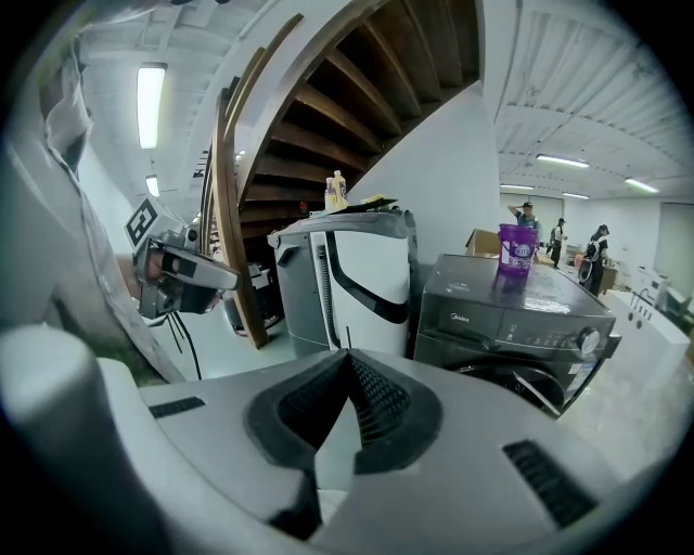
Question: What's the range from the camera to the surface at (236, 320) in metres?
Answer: Approx. 1.51 m.

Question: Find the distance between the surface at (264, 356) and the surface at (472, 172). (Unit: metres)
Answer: Approx. 2.67 m.

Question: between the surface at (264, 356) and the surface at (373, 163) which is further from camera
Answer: The surface at (373, 163).

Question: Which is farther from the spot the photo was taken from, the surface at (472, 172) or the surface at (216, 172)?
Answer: The surface at (472, 172).

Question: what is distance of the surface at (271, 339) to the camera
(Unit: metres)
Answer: Approx. 1.50 m.

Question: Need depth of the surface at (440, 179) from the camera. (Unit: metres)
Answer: Approx. 1.42 m.

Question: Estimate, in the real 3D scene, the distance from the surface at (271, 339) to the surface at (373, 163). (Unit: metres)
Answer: Approx. 2.22 m.

